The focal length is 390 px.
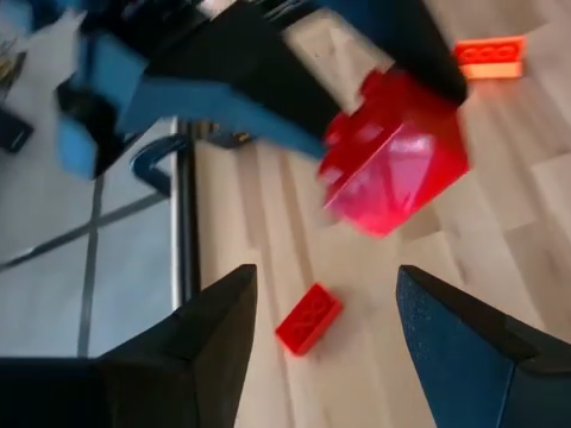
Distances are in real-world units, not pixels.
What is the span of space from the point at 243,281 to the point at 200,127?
1.477 feet

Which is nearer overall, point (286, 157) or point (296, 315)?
point (296, 315)

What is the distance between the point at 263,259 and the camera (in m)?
0.43

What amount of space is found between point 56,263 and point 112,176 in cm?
56.1

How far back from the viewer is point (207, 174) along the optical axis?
1.737 ft

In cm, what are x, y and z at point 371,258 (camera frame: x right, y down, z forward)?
(8.4, 4.4, 37.3)

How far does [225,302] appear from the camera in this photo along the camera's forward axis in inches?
3.12

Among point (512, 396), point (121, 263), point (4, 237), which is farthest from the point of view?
point (4, 237)

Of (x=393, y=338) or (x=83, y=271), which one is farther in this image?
(x=83, y=271)

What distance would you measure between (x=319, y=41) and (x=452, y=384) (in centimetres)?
52.4

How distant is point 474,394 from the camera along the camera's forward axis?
69 mm

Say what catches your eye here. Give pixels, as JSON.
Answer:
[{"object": "block", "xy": [397, 155]}]

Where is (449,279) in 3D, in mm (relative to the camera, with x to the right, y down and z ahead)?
(144, 58, 331)

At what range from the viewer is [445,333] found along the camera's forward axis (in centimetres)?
7.9

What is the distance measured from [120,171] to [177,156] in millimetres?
1816

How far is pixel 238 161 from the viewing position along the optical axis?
510 millimetres

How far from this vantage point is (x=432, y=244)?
1.148ft

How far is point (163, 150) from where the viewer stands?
21.36 inches
